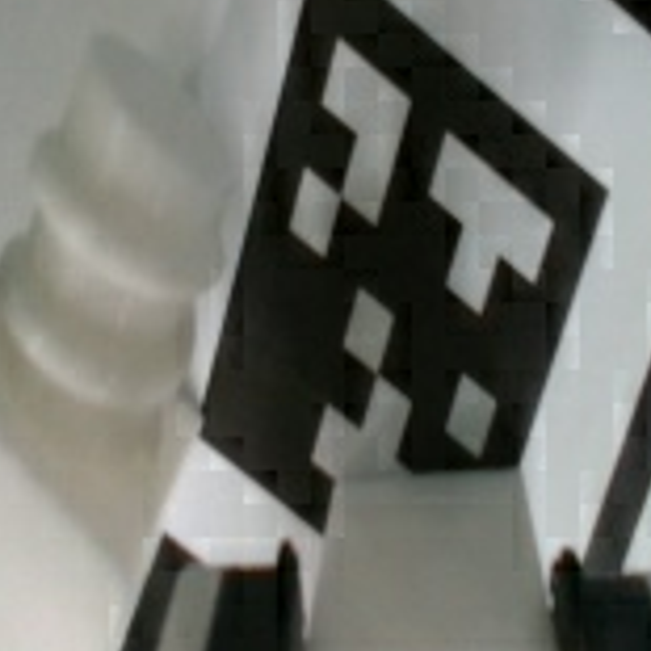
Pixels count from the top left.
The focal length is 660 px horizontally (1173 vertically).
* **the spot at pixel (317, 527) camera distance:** 11.1 cm
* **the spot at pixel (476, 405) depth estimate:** 10.5 cm
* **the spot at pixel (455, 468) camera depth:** 10.7 cm
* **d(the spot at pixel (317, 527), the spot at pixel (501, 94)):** 4.9 cm
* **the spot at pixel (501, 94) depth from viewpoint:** 9.7 cm
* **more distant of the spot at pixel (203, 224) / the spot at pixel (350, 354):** The spot at pixel (350, 354)
